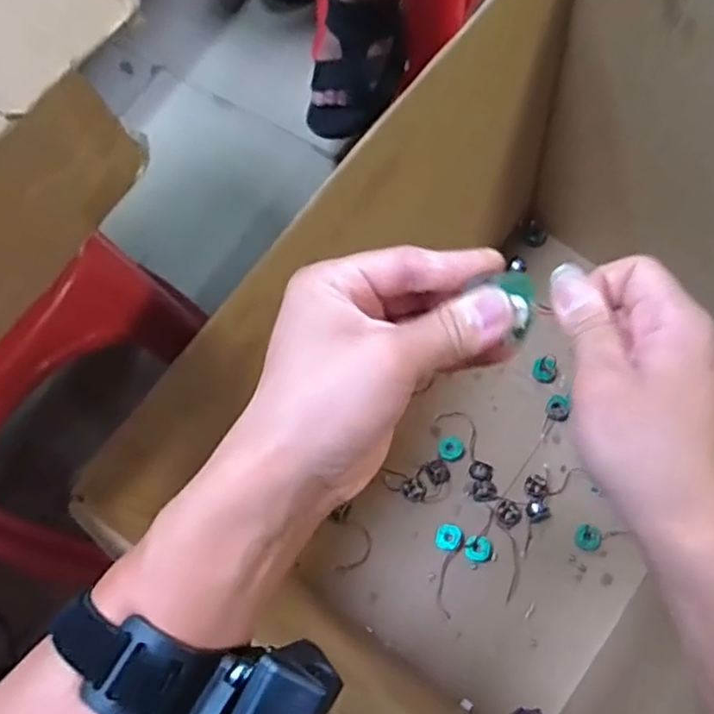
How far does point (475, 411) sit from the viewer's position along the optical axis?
0.88 meters

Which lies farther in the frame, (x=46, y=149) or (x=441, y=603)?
(x=441, y=603)

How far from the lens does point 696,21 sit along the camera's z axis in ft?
1.87

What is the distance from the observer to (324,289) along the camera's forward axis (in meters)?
0.28

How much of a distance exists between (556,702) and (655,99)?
2.297 ft

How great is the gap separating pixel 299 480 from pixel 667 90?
614 mm

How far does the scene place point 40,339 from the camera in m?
0.55

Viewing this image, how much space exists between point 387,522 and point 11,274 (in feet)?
1.75

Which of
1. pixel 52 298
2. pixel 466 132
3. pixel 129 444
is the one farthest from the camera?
pixel 466 132

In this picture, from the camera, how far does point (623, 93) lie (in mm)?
702

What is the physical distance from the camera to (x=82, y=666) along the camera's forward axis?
0.825 feet

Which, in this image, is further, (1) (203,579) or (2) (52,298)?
(2) (52,298)

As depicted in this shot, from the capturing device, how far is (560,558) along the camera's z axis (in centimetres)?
79.1

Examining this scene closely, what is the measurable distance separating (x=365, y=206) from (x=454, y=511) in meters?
0.45

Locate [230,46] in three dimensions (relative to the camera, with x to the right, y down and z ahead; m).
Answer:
(-0.198, -0.517, 1.216)

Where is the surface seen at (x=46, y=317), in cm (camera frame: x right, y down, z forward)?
(-23.1, -2.4, 54.7)

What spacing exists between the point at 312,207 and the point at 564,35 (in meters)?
0.38

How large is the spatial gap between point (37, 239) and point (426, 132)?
0.32 meters

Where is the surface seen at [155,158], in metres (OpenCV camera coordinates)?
(-0.309, -0.309, 1.153)

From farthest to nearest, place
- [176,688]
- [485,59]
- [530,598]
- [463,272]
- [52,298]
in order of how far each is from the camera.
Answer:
[530,598] > [485,59] > [52,298] > [463,272] > [176,688]

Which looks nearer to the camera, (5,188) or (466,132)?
(5,188)

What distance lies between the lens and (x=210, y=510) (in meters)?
0.26

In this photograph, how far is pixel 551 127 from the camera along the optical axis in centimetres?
81.8
